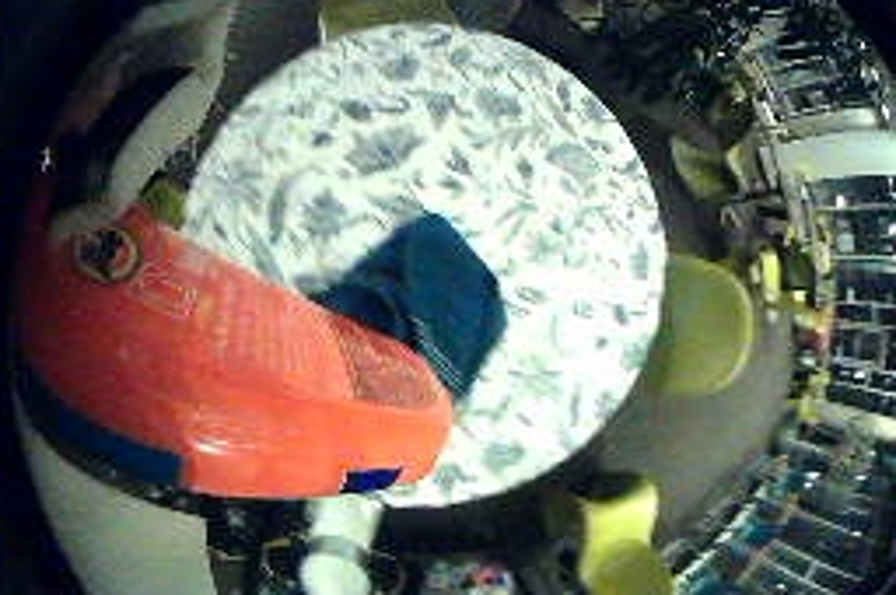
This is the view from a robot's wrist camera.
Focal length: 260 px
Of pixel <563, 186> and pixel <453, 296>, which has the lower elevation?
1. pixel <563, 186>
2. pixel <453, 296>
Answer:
1
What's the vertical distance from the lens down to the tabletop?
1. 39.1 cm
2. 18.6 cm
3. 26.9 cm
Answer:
1
